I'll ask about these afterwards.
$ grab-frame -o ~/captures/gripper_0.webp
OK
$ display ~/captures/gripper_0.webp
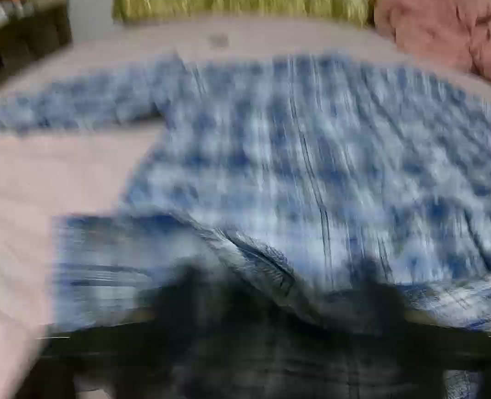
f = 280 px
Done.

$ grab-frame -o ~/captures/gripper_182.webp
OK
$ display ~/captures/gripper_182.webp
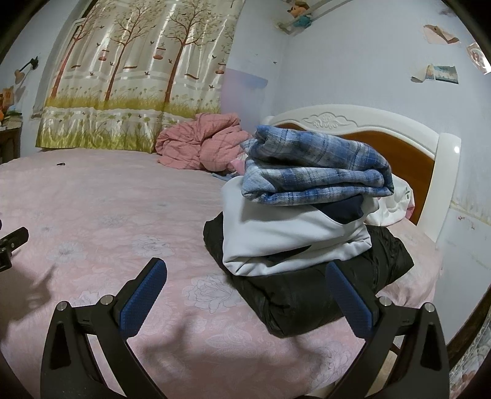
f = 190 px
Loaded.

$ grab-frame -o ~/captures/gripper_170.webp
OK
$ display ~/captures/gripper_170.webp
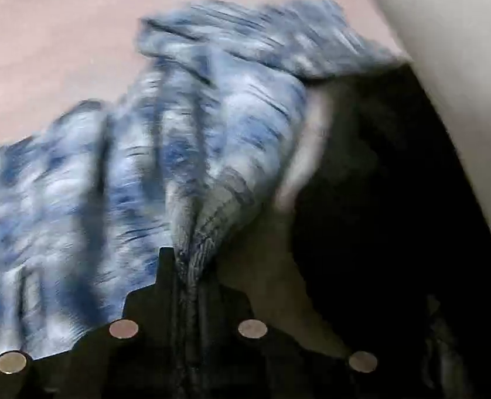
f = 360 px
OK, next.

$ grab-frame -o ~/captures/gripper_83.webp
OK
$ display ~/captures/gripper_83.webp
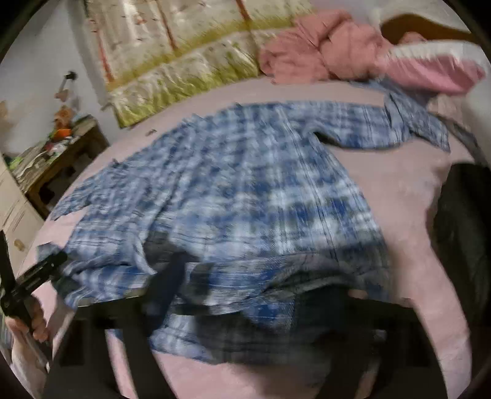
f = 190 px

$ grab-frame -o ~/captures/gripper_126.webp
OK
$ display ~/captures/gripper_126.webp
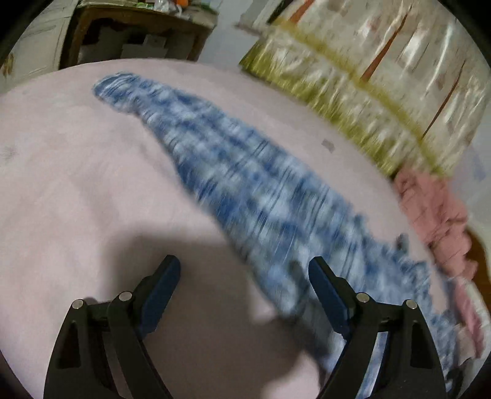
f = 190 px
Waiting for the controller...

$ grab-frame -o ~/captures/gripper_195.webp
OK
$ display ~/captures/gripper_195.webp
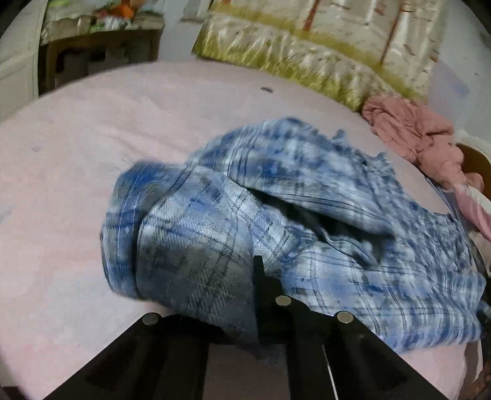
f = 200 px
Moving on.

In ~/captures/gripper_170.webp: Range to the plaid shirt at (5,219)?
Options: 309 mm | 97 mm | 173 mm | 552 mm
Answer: 173 mm
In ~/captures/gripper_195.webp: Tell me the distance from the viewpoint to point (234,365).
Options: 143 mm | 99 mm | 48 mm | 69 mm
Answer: 99 mm
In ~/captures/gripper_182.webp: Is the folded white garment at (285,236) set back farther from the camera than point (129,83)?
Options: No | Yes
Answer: No
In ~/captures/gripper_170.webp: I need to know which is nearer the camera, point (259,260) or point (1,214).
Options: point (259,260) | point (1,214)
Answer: point (259,260)
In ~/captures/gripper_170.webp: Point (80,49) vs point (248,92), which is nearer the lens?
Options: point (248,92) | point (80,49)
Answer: point (248,92)
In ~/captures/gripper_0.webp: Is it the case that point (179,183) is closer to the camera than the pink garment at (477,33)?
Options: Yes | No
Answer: Yes
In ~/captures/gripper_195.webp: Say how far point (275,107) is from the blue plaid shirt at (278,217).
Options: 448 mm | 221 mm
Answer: 448 mm
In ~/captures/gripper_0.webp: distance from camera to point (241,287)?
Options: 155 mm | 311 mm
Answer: 155 mm
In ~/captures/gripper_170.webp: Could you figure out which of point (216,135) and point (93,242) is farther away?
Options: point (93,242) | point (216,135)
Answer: point (216,135)
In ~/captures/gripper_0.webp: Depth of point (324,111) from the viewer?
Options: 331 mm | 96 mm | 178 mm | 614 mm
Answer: 331 mm
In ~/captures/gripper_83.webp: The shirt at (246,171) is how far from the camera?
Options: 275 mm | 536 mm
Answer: 275 mm
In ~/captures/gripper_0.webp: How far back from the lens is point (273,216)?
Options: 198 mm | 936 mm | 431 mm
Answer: 198 mm
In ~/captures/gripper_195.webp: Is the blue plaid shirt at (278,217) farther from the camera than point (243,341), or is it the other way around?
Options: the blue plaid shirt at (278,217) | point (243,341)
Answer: the blue plaid shirt at (278,217)
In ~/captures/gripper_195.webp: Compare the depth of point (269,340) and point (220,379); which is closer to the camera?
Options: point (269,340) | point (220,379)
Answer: point (269,340)
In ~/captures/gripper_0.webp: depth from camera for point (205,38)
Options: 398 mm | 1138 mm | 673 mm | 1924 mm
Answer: 673 mm
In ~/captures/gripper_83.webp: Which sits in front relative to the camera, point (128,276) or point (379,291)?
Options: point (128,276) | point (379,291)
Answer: point (379,291)
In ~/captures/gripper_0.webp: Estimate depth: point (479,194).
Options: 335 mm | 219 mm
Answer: 219 mm
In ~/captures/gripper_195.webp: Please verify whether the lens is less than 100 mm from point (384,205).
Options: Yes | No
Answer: No
